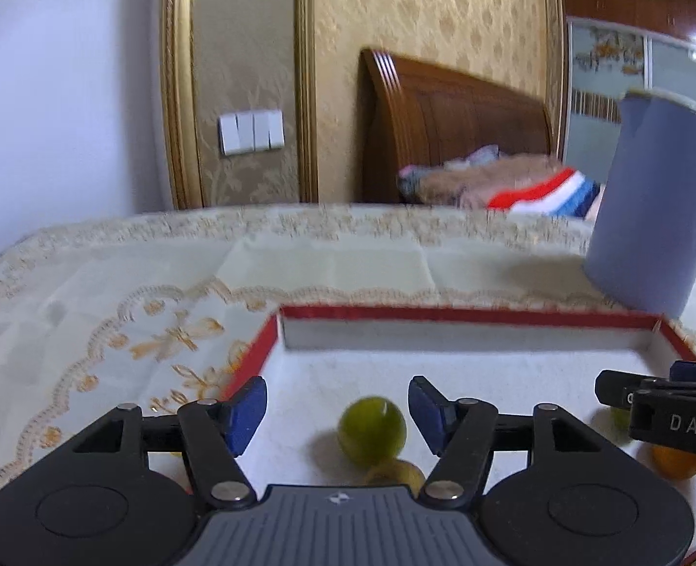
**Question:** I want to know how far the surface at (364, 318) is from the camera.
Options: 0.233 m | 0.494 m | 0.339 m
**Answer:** 0.233 m

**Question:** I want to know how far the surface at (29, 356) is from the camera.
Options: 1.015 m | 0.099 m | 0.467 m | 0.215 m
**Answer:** 0.215 m

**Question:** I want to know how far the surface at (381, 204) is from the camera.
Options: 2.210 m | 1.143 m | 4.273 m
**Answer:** 1.143 m

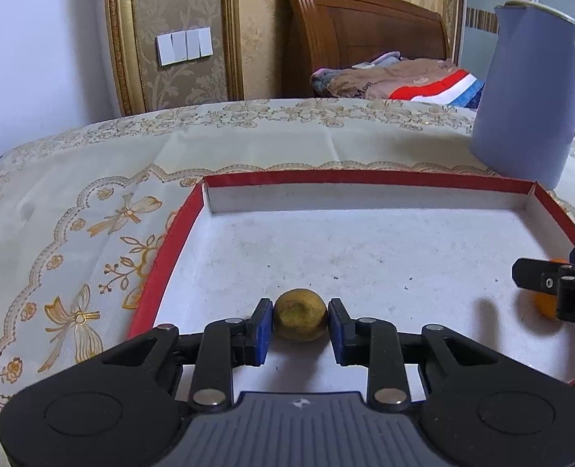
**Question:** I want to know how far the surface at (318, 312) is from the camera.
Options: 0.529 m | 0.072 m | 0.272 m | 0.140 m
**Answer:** 0.140 m

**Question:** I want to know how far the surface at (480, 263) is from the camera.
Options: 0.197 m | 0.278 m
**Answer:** 0.197 m

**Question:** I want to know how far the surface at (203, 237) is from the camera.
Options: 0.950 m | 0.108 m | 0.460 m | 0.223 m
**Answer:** 0.223 m

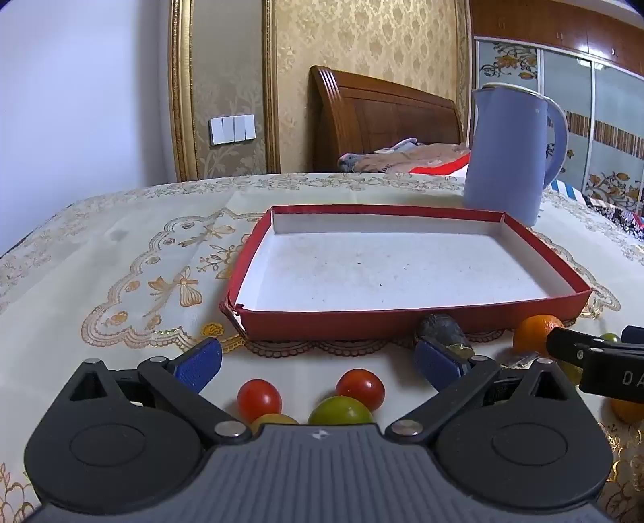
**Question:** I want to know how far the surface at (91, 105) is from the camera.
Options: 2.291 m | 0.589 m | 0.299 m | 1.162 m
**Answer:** 0.589 m

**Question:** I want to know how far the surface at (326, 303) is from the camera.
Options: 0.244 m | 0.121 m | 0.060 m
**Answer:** 0.244 m

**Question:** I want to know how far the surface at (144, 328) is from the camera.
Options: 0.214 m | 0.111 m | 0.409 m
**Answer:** 0.214 m

